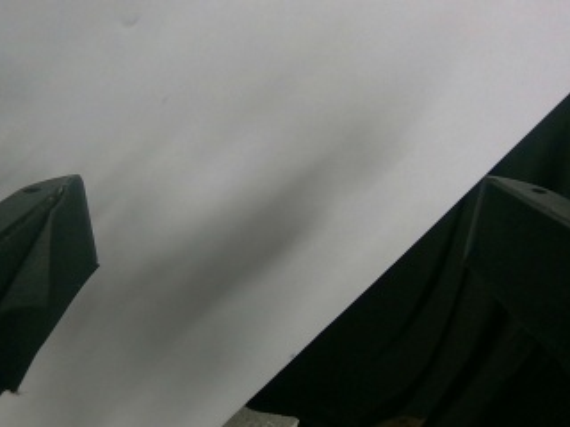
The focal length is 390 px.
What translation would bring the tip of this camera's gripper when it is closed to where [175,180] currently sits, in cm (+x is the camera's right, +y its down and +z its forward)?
(-3.1, -0.5, 0.3)

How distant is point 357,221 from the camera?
0.134 m

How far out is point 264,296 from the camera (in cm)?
13.0

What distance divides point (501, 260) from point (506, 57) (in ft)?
0.279

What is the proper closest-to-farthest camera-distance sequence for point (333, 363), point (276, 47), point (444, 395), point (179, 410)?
point (276, 47) < point (179, 410) < point (333, 363) < point (444, 395)

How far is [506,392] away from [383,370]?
7.3cm

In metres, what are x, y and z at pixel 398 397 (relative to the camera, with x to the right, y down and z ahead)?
(0.066, 0.108, 0.229)

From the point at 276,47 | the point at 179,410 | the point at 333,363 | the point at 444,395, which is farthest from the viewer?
the point at 444,395

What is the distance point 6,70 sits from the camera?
0.299 feet

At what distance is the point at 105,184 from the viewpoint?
0.346 feet

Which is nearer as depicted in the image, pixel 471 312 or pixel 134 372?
pixel 134 372

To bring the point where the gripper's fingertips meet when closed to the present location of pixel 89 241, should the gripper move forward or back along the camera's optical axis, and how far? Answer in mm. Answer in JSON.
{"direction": "back", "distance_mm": 23}

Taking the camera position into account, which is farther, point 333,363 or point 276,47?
point 333,363

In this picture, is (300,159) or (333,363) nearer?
(300,159)

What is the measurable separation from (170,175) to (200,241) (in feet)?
0.073

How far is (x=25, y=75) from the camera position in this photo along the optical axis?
9.3 cm

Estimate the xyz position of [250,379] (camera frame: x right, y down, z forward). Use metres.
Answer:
(-0.013, 0.060, 0.137)

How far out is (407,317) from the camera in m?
0.206

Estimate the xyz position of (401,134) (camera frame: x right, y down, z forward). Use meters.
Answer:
(0.038, -0.026, 0.130)

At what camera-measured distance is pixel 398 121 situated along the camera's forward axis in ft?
0.422

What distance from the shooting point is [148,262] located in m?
0.115

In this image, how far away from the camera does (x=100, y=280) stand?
11.2 cm

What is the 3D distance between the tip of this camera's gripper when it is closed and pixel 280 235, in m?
0.022

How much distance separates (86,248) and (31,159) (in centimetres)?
3.5

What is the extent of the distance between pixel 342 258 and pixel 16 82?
0.109m

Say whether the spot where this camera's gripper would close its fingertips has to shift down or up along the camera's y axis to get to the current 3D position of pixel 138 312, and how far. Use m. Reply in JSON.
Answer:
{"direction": "down", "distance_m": 0.035}

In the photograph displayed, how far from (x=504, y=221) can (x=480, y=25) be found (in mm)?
79
